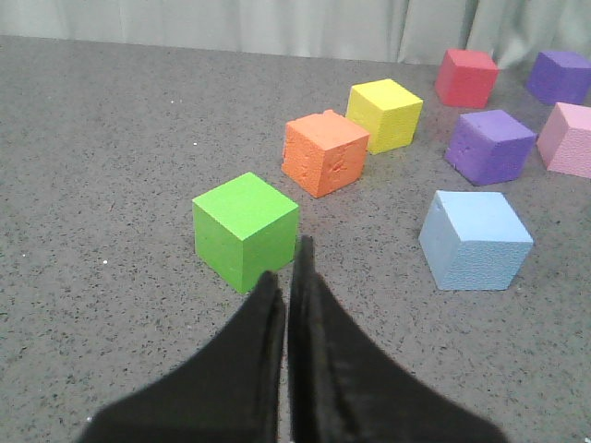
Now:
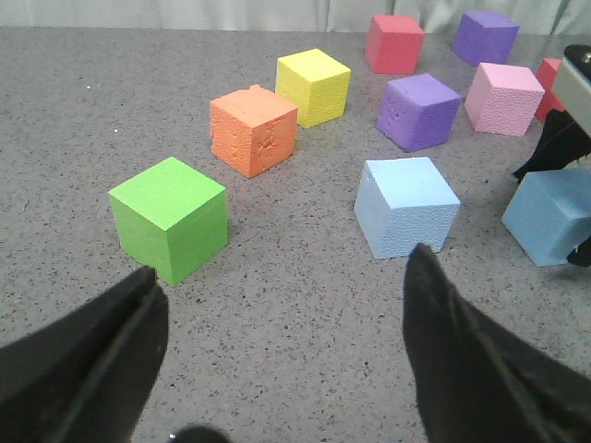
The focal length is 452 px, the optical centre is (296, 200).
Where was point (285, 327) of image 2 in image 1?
hidden
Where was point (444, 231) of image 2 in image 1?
[514, 268]
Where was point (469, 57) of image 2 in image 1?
[543, 96]
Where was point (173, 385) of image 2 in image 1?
hidden
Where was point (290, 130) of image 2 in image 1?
[359, 155]
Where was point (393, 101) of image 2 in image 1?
[465, 135]
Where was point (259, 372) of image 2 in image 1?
hidden
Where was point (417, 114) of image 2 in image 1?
[490, 149]
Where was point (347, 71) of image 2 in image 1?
[419, 102]
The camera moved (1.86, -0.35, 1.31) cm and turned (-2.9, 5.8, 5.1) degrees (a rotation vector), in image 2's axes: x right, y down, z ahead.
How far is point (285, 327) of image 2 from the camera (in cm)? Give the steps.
Match in image 1: hidden, so can't triangulate
Depth: about 32.8 cm
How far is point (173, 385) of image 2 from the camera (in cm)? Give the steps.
Match in image 1: hidden, so can't triangulate
Depth: about 29.0 cm
